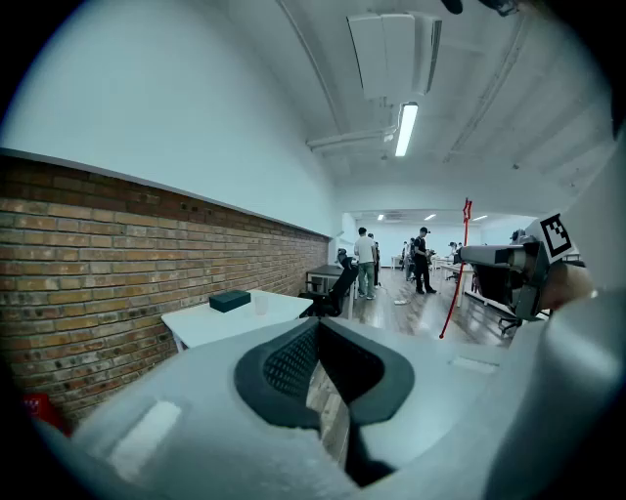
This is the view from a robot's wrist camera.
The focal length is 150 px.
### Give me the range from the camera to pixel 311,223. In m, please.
2.29

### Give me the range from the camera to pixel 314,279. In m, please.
2.56

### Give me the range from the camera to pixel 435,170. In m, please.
2.70

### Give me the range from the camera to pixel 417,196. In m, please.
2.92

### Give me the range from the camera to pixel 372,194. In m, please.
3.32

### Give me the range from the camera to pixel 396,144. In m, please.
1.95

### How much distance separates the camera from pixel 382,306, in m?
2.74

